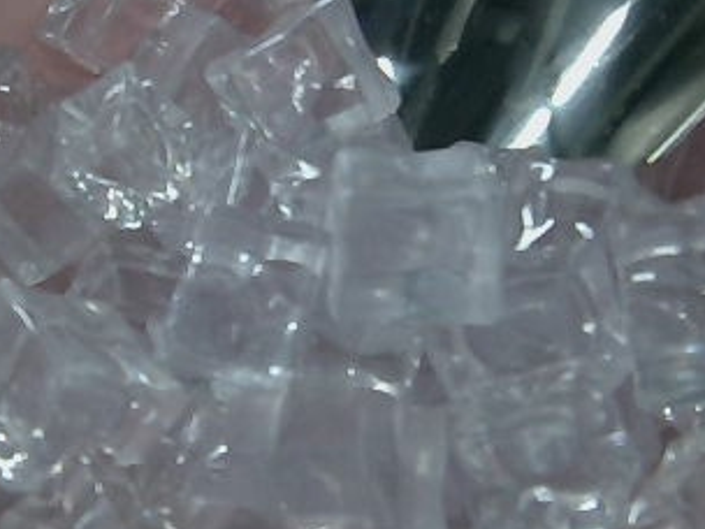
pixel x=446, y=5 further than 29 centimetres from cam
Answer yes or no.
no
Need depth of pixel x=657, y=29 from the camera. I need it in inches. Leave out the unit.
8.1
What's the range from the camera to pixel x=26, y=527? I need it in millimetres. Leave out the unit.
135
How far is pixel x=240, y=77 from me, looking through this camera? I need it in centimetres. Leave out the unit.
19.7
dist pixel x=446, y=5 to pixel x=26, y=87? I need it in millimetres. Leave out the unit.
84
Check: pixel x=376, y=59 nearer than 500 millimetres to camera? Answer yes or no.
yes
